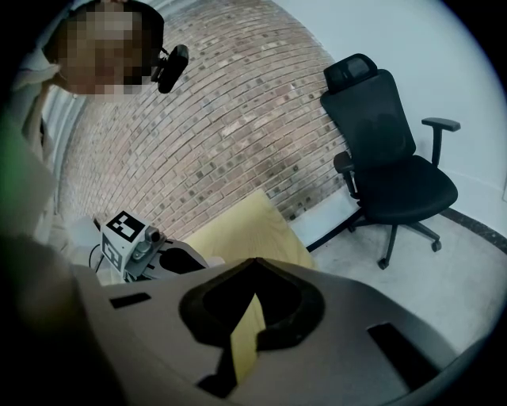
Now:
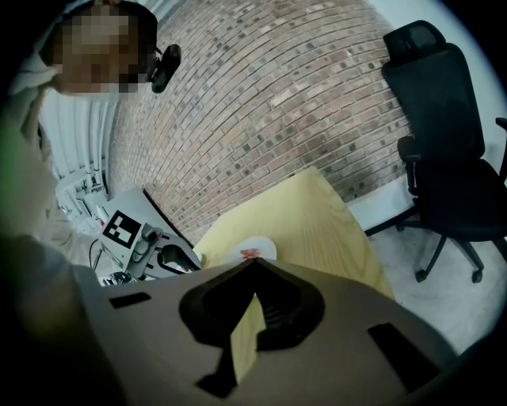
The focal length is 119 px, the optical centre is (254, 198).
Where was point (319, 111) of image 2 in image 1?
[265, 139]
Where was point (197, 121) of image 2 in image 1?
[152, 148]
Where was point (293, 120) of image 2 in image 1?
[242, 149]
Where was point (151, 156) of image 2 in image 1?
[103, 182]
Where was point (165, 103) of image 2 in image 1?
[122, 126]
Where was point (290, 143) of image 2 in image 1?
[240, 169]
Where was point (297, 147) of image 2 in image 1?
[247, 173]
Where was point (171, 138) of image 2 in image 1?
[125, 163]
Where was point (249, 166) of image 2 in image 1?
[203, 192]
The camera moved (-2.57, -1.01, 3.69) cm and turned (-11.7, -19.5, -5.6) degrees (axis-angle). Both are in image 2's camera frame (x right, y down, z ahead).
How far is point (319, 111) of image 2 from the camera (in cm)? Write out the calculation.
Match in image 1: (265, 139)
Lens distortion: too large to triangulate
Estimated depth ≈ 49.4 cm
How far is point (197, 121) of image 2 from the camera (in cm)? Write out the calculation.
Match in image 1: (152, 148)
Lens distortion: too large to triangulate
Estimated depth ≈ 67.6 cm
